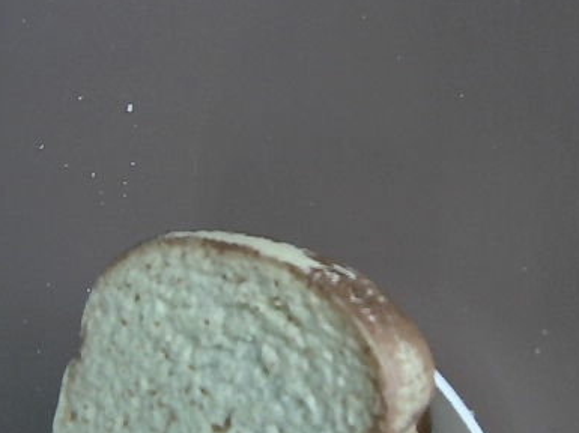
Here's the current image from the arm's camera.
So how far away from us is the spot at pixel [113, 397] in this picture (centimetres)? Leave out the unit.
16.0
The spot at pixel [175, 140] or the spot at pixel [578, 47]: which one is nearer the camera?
spot at pixel [578, 47]
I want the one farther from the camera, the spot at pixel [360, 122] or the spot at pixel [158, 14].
spot at pixel [158, 14]
